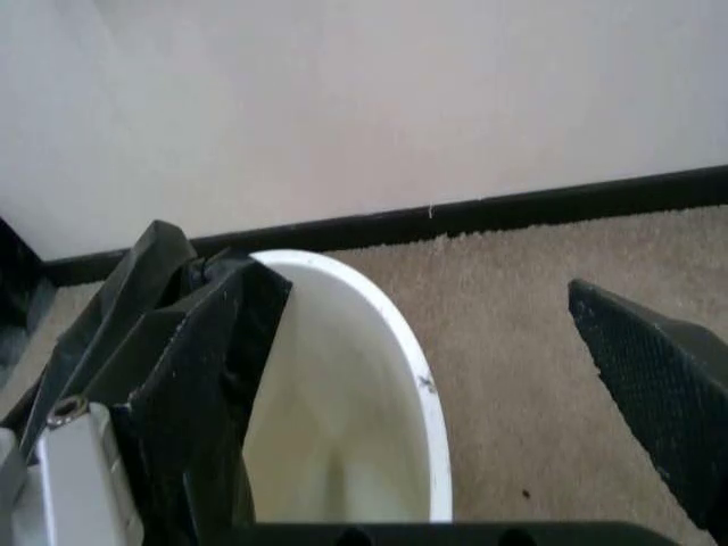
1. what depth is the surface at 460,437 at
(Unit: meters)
0.466 meters
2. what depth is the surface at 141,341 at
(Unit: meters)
0.086 meters
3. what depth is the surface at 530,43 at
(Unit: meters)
0.432 meters
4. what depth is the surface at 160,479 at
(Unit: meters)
0.076 meters
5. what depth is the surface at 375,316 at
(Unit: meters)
0.250 meters
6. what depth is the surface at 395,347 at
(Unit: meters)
0.240 meters
